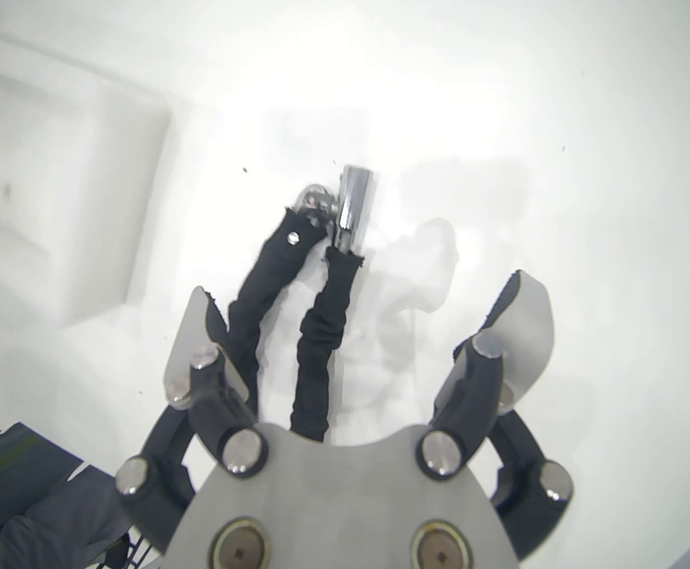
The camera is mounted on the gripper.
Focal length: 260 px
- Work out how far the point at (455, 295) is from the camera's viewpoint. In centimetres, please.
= 17.3
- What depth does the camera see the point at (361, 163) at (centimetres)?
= 15.7
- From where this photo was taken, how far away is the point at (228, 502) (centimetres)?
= 5.1
